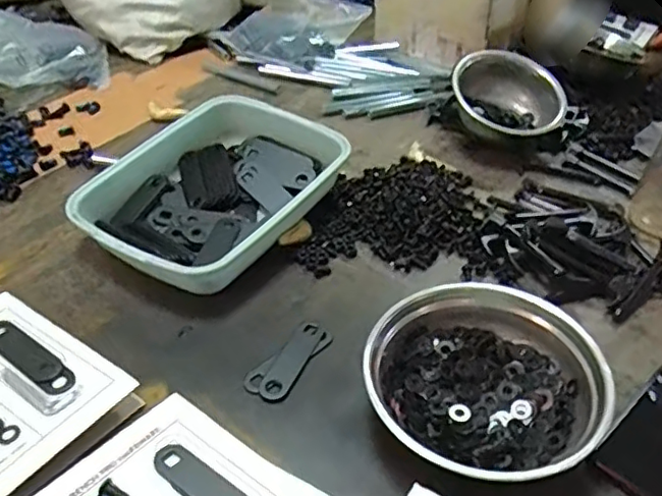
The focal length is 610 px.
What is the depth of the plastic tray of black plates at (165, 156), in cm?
77.5
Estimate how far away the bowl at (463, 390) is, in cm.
57.4
